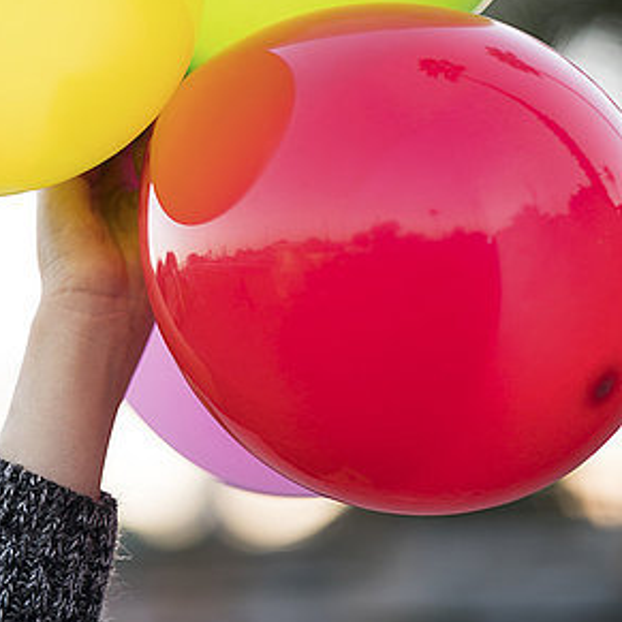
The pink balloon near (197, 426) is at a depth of 127 centimetres.
